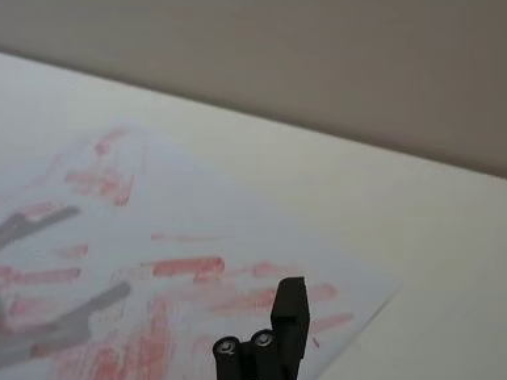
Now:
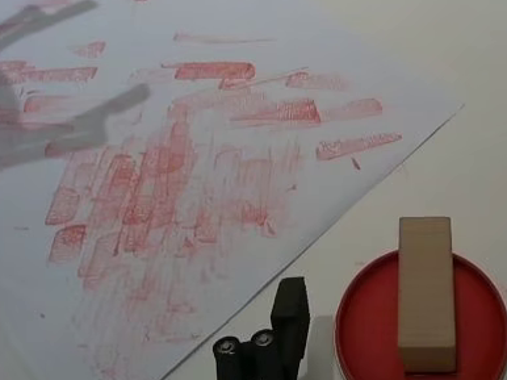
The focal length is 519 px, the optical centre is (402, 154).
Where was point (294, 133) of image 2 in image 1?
[262, 318]
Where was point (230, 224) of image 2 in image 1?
out of view
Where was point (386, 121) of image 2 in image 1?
[339, 302]
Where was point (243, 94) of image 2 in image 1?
[215, 285]
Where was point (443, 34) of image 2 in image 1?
[380, 224]
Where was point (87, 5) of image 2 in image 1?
[70, 212]
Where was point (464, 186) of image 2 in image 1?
[407, 354]
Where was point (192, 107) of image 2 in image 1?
[170, 300]
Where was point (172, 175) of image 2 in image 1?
[154, 365]
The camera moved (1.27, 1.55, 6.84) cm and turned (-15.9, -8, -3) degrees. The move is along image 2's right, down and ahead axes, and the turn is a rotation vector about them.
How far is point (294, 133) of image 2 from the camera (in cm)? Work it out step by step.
Match in image 1: (262, 318)
Lens distortion: small
Corrected for the turn = (262, 318) rotated by (15.9, 8, 3) degrees = (338, 161)
Disparity in x = 338 − 294 = 44 px
Pixels from centre = 338 − 402 = -64 px
Depth = (focal length × move right − pixels from centre × move ahead) / disparity = (519 × 1.27 − (-64) × 6.84) / 44 = (659.13 − (-437.76)) / 44 = 1096.89 / 44 = 24.9 cm
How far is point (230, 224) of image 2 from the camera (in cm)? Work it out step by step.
Match in image 1: out of view, so can't triangulate
Depth by eye ≈ 23.2 cm
